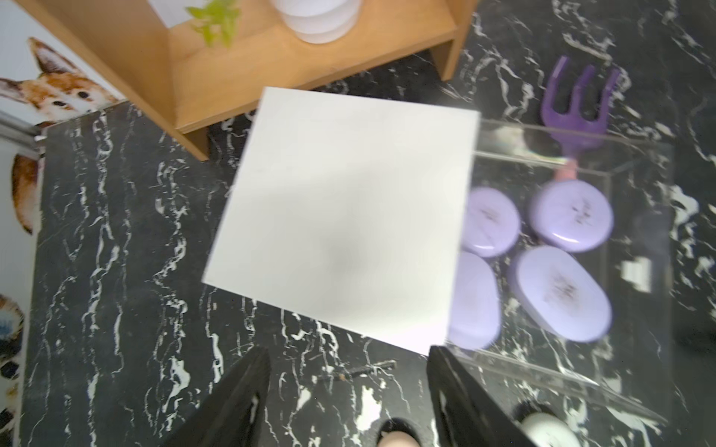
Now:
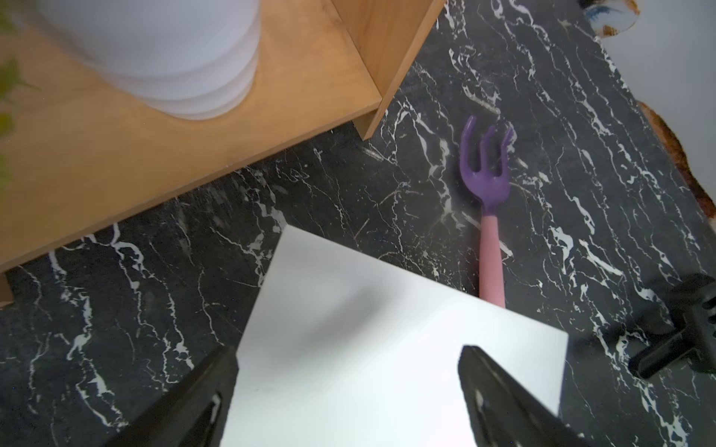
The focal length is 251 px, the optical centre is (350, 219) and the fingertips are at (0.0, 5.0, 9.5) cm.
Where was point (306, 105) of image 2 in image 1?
[392, 34]
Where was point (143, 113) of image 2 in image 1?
[290, 40]
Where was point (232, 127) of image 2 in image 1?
[339, 49]
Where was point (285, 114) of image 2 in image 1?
[375, 40]
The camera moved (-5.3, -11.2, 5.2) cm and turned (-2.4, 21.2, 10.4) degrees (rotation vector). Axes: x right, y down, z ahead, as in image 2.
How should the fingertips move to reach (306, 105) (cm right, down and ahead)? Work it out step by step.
In image 1: (392, 34)
Lens distortion: small, but non-square pixels can throw off triangulation
Depth by eye ~ 21.2 cm
Right of the camera ~ -3.7 cm
Down from the camera ~ -9.0 cm
Offset = (right, down, depth) - fingertips = (-3.7, -9.0, 21.2) - (0.0, 5.0, 9.5) = (-3.7, -14.0, 11.7) cm
Between the fingers? no
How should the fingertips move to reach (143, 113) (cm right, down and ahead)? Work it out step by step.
In image 1: (290, 40)
Lens distortion: small, but non-square pixels can throw off triangulation
Depth by eye ~ 18.7 cm
Right of the camera ~ -15.5 cm
Down from the camera ~ -7.4 cm
Offset = (right, down, depth) - fingertips = (-15.5, -7.4, 18.7) - (0.0, 5.0, 9.5) = (-15.5, -12.4, 9.2) cm
Between the fingers? no
